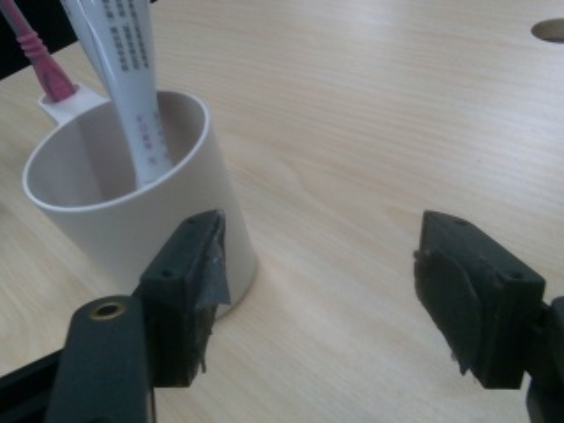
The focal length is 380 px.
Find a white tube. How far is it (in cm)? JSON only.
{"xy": [117, 18], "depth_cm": 13.7}
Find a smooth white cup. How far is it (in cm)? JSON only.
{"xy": [120, 219], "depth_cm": 13.2}
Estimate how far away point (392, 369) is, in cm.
16.9
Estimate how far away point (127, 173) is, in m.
0.19
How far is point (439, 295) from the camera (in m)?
0.09
